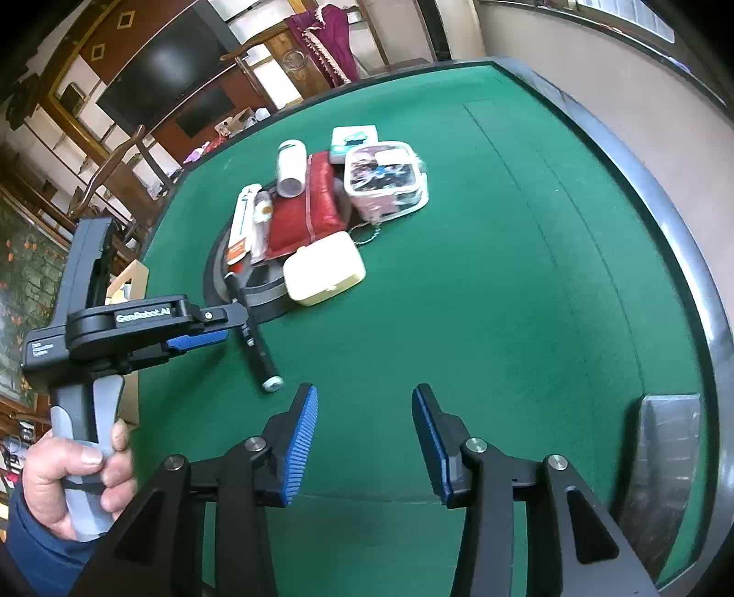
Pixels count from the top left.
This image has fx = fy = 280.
In this picture, how far from the camera is the point at (345, 517), in centimetres?
15.8 cm

What's the 3D distance the point at (539, 467) to the point at (161, 160), in centimetres?
305.4 cm

For this image, determine the depth of the point at (378, 421). (in centimetres)
18.1 cm

Which is farther away in this picture, the point at (266, 232) or the point at (171, 228)?
The point at (171, 228)

Quick check: how far is the point at (345, 517) from the point at (266, 232), in centimetres?
28.2 cm

Say the depth of the point at (539, 467). (in centimetres)
6.5 cm

How far away does the point at (173, 249) sit from the point where this was shot, in centimetres?
41.3 cm

